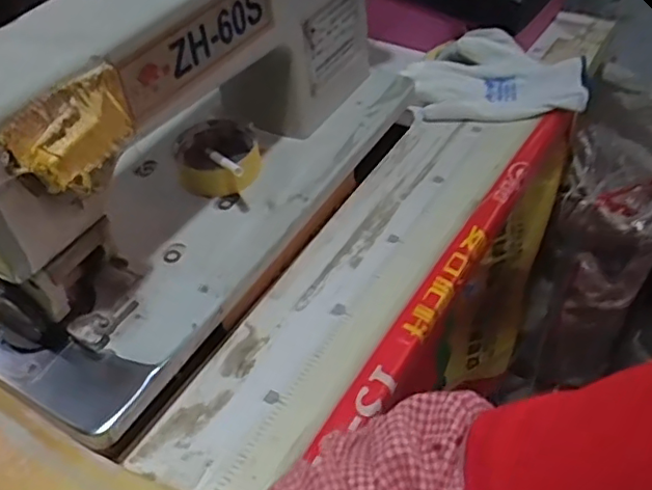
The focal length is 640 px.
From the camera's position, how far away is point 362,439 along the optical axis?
32.7 centimetres

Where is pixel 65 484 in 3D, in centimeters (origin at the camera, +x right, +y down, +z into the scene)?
(-17.6, 16.2, 43.1)

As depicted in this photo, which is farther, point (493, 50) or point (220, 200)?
point (493, 50)

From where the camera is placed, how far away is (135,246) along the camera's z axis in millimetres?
667

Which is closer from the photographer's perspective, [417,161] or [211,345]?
[211,345]

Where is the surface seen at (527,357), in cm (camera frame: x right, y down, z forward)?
(39.6, 22.1, 124.8)

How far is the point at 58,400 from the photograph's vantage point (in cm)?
46.2

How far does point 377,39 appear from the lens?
2.891ft

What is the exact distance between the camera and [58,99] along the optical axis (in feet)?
1.254

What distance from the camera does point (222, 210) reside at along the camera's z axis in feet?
1.916

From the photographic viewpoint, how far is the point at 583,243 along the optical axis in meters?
0.949

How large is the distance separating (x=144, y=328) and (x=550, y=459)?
12.77 inches

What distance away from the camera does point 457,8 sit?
0.783m

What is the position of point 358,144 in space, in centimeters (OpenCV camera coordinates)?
(3.3, -10.2, 64.6)

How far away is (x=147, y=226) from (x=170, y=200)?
1.52 inches

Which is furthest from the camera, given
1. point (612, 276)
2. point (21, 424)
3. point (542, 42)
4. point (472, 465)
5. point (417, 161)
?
point (612, 276)

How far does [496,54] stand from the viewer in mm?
763

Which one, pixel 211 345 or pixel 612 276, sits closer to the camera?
pixel 211 345

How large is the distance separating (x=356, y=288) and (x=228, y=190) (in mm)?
147

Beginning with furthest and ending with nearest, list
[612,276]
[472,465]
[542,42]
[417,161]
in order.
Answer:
1. [612,276]
2. [542,42]
3. [417,161]
4. [472,465]

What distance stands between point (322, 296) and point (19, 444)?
0.864 ft

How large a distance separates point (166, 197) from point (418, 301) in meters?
0.278

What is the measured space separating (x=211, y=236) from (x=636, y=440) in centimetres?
38.9
